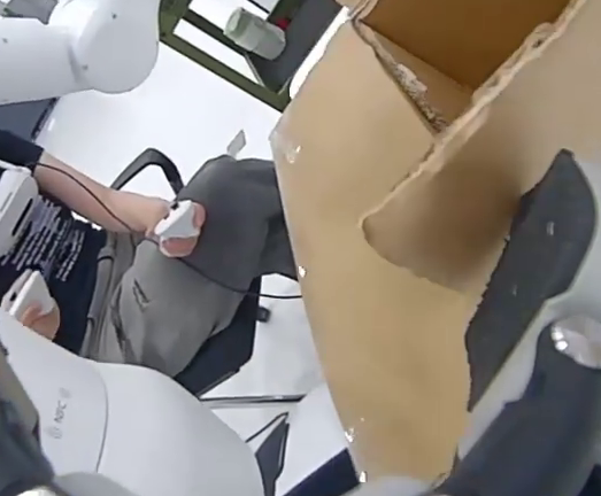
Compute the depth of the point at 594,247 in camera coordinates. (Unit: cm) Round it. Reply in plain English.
The camera is separated from the point at 594,247 by 8 cm.
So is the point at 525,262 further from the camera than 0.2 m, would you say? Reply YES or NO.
NO.
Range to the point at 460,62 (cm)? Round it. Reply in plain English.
The distance from the camera to the point at 460,62 is 45 cm.
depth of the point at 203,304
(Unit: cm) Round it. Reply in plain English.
The point at 203,304 sits 92 cm from the camera.
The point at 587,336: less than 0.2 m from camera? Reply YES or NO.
YES.
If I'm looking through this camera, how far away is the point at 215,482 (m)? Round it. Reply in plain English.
The distance between the lens and the point at 215,482 is 0.47 m.
